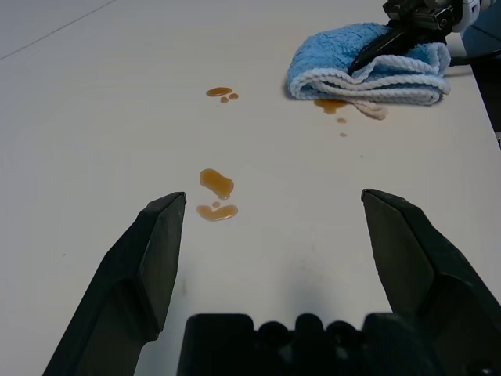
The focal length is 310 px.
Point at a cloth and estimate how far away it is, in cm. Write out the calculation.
Location: (411, 78)
Opposite edges: (297, 52), (449, 87)
Size in the image = √((449 − 297)² + (87 − 52)²) = 156 px
Real size ≈ 16.2 cm
Distance from the camera = focal length × real size ÷ size in the image = 310 × 16.2 ÷ 156 = 32.2 cm
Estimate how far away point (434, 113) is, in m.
0.307
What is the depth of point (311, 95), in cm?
33.0
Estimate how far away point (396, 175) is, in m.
0.246
